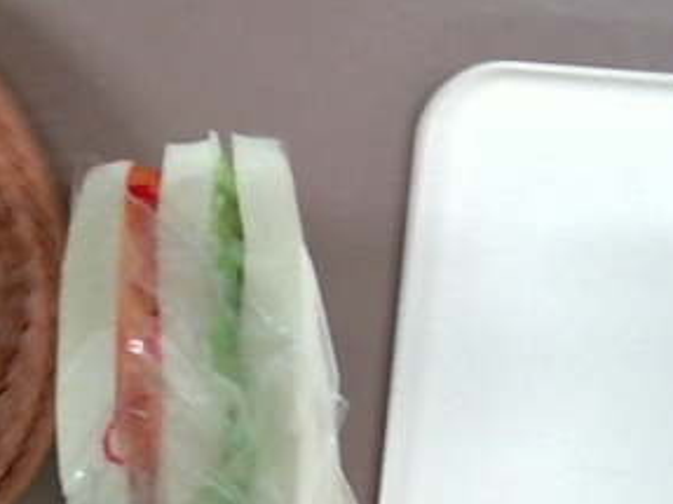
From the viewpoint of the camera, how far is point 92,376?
0.450 ft

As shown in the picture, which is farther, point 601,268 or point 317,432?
point 601,268

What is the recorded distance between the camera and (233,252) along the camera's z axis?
0.487 ft

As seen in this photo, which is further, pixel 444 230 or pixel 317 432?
pixel 444 230

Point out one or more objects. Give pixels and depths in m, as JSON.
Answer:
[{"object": "sandwich", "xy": [202, 430], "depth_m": 0.133}]

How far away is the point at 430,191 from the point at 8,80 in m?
0.195

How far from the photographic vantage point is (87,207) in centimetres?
15.2

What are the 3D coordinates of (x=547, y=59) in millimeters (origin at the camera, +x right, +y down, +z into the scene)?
(87, -79, 391)

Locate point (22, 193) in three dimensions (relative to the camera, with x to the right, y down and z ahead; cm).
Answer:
(-12.6, -2.3, 36.2)

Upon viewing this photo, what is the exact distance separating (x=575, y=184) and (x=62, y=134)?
228 millimetres

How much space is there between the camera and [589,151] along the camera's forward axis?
1.292 ft

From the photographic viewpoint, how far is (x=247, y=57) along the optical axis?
40.2cm

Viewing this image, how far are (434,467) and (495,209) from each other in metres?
0.124

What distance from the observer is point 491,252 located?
0.404 metres

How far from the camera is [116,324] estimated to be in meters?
0.139

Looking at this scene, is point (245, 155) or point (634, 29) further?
point (634, 29)

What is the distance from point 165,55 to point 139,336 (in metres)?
0.288

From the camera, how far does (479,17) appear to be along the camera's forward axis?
0.391 metres
